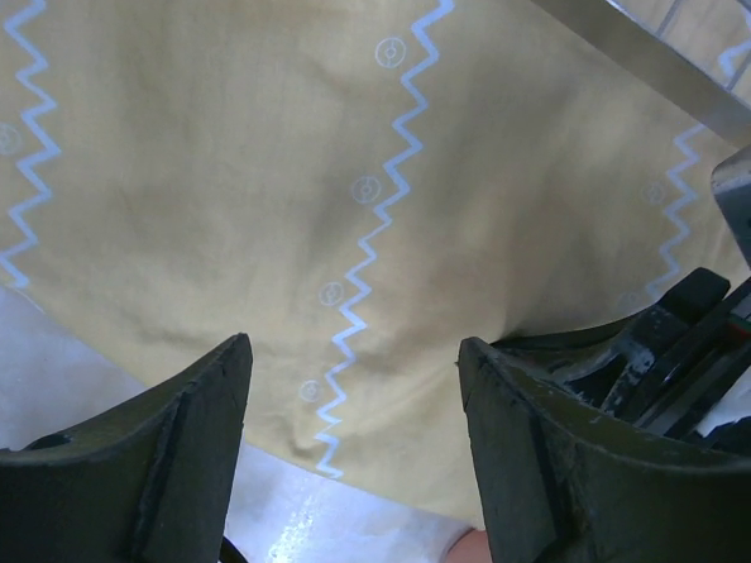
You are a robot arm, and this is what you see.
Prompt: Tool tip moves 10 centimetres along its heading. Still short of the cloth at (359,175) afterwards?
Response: no

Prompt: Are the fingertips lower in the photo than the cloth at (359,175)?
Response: yes

